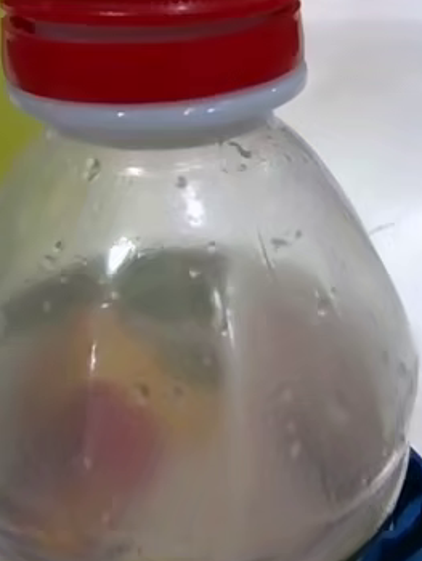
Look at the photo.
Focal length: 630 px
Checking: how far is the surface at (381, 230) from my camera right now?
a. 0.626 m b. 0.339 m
b
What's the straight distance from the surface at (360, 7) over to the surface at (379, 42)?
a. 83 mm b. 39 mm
a
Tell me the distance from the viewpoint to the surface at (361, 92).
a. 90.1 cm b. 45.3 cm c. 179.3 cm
b
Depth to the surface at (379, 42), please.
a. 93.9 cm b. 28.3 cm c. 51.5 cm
c
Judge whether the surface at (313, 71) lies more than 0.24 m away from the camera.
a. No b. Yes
b
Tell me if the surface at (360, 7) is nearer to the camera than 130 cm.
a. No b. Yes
b
